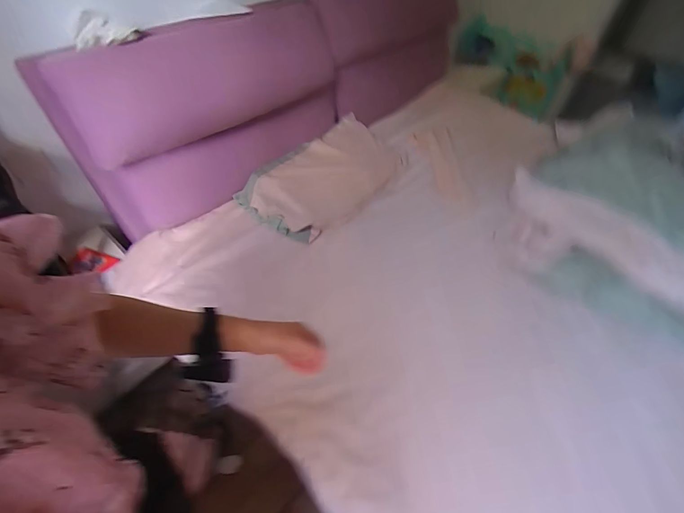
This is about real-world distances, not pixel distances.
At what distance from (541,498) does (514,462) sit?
0.068 meters

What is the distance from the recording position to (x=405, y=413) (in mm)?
761

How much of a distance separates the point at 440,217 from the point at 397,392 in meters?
0.657

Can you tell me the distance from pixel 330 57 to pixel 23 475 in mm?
1123

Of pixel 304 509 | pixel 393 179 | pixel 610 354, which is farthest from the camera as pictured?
pixel 393 179

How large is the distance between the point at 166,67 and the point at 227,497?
136.9 centimetres

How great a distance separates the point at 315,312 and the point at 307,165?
1.711 ft

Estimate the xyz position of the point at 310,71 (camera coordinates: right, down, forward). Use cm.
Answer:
(-10.1, -59.1, 108.8)

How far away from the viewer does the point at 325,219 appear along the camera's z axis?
1.140 metres

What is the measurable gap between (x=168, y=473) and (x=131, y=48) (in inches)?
40.48

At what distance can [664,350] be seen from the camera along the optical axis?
2.943 ft

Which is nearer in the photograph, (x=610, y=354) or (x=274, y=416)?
(x=274, y=416)

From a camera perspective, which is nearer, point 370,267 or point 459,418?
point 459,418

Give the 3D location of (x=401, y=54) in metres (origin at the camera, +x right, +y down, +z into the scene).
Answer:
(0.258, -0.872, 1.465)

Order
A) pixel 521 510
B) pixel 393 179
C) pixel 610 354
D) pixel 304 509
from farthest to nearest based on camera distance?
1. pixel 393 179
2. pixel 304 509
3. pixel 610 354
4. pixel 521 510

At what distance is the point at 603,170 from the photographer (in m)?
1.024

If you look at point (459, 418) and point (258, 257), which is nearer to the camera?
point (459, 418)

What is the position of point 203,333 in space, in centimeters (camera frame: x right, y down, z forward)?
(-18.7, 10.3, 45.8)

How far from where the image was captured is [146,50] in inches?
37.81

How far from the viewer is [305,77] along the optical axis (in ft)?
3.628

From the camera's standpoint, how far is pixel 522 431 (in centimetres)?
72.7

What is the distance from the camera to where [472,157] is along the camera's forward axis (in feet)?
5.349

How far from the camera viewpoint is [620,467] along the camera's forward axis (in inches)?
28.56
